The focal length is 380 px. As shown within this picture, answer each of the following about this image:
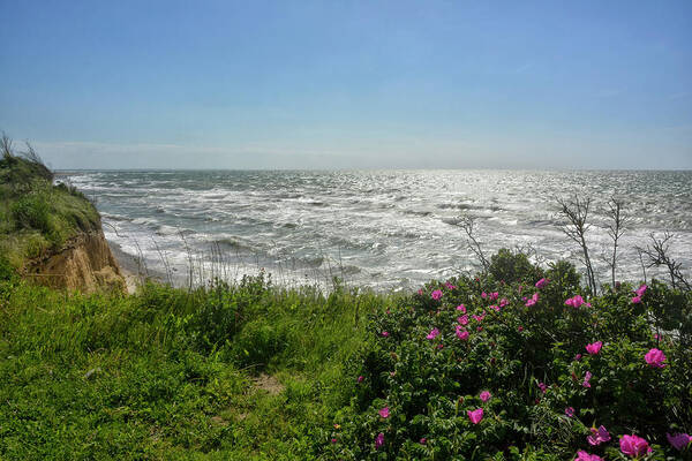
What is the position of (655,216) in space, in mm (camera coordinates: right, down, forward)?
(21213, -988, 26234)

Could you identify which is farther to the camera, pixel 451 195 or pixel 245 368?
pixel 451 195

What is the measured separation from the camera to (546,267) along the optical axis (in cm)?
1212

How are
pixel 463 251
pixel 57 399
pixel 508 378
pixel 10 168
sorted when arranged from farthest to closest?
pixel 463 251
pixel 10 168
pixel 57 399
pixel 508 378

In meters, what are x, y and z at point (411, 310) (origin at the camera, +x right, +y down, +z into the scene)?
(0.70, 0.86, 4.09)

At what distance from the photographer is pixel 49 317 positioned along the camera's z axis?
460 cm

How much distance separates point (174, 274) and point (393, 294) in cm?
752

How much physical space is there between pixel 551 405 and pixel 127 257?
14.9m

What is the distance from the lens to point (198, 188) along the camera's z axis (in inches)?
2055

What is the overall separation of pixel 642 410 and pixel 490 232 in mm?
19063

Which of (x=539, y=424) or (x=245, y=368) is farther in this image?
(x=245, y=368)

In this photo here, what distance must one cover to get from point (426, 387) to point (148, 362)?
310cm

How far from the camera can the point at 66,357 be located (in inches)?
162

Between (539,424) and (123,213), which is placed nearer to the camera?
(539,424)

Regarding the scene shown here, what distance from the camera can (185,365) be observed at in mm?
4184

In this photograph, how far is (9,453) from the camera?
280cm

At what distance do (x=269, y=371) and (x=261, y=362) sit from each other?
226 mm

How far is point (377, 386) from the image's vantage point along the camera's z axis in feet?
11.6

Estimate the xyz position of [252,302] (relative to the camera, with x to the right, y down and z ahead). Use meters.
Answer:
(-1.35, 1.03, 5.48)

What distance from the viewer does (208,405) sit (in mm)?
3656

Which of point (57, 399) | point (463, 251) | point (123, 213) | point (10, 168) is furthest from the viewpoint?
point (123, 213)

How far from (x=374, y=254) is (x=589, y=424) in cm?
1309

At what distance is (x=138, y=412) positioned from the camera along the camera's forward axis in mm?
3434
